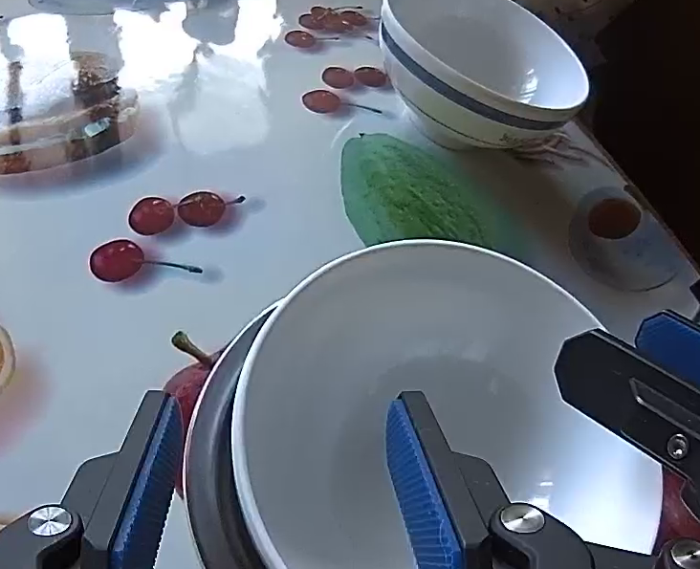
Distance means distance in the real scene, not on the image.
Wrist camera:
Q: How distant is the spot at [317, 4] from the spot at [646, 515]? Use a full sentence.
A: In the real scene, the spot at [646, 515] and the spot at [317, 4] are separated by 33.8cm, point to point.
Q: Give the depth of the spot at [317, 4] relative to the camera. Use a full sentence.
A: The camera is separated from the spot at [317, 4] by 34.9cm.
Q: how far away is the spot at [301, 248] from the camera in this shot
Use a full sentence.
A: From where the picture was taken, the spot at [301, 248] is about 23.4cm away.
Q: How far is the spot at [335, 157] from me, looking through this camera? Use a full sentence.
A: The spot at [335, 157] lies at roughly 26.9cm from the camera.
Q: Between the spot at [516, 300] and the spot at [79, 298], what's the distance? Use a full sentence.
A: The Euclidean distance from the spot at [516, 300] to the spot at [79, 298] measures 14.5cm.
Q: In terms of distance to the camera, which is greater: the spot at [417, 75] or the spot at [79, 298]? Use a full sentence.
A: From the camera's viewpoint, the farther of the spot at [417, 75] and the spot at [79, 298] is the spot at [417, 75].
Q: Is it more than 7.1cm from the camera to the spot at [646, 515]? (yes/no)
A: yes
